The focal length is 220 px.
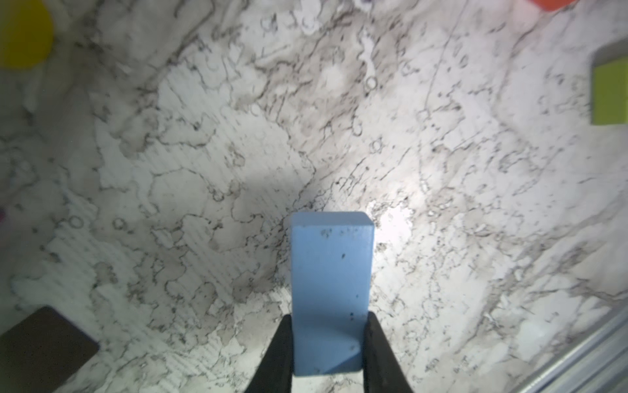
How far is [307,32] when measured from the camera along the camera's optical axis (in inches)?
3.66

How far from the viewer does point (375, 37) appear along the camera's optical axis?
0.322ft

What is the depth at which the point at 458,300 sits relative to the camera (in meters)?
0.138

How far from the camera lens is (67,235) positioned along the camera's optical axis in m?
0.093

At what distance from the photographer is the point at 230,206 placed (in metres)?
0.102

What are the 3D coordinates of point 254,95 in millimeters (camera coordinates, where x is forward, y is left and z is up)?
(94, 30, 43)

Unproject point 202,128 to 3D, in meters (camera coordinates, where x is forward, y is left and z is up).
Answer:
(0.094, 0.052, 0.029)

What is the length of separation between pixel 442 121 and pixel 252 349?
15.1 centimetres

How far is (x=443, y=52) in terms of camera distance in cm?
10.5

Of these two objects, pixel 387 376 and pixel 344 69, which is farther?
pixel 344 69

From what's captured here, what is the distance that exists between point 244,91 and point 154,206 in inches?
2.42

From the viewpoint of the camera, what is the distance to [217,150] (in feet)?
0.316

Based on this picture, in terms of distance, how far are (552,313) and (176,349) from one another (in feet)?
0.796

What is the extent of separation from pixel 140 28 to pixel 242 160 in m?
0.057

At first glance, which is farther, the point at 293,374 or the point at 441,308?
the point at 441,308

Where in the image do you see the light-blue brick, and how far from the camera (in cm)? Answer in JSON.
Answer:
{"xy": [331, 272], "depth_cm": 7.6}

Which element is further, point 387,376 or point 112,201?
point 112,201

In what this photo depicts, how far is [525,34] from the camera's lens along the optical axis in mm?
110
